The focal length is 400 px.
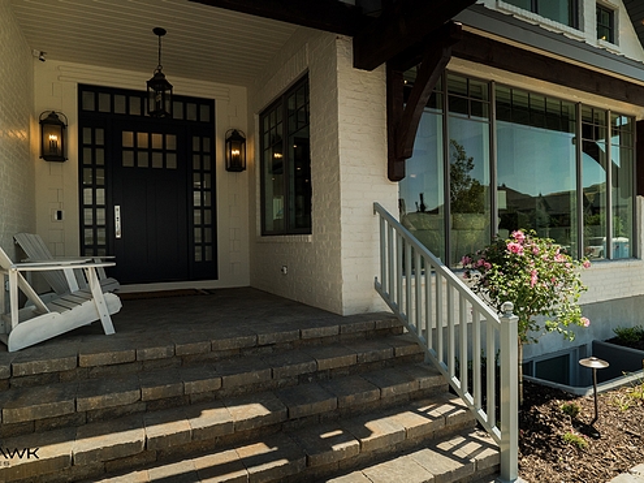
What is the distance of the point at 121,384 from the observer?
2.29 m

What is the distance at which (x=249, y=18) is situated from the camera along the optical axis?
13.0ft

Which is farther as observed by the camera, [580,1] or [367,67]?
[580,1]

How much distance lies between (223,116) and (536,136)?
4069 mm

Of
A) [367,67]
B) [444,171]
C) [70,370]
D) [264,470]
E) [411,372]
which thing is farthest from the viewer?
[444,171]

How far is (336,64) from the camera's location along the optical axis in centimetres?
355

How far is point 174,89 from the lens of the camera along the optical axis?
5.28 meters

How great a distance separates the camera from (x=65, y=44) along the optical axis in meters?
4.31

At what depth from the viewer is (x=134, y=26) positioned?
3997mm

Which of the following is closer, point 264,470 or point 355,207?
point 264,470

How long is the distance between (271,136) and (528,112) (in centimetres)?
311

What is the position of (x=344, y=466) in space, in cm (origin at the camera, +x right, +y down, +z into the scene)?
(12, 124, 220)

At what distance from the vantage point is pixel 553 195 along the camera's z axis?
199 inches

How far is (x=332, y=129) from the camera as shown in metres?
3.64

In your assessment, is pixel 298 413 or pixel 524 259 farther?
pixel 524 259

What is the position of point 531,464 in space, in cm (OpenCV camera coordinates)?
(133, 142, 262)

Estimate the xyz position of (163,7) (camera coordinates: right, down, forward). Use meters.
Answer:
(-1.50, -2.20, 3.68)

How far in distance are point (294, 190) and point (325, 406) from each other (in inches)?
102

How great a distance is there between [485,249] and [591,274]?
2.74 metres

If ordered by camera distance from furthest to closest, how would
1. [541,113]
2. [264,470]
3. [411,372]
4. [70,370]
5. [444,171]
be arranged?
[541,113] → [444,171] → [411,372] → [70,370] → [264,470]

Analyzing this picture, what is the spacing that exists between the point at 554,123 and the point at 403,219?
2.69 meters

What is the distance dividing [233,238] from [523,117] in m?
4.00

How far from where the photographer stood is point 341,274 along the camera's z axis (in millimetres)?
3541
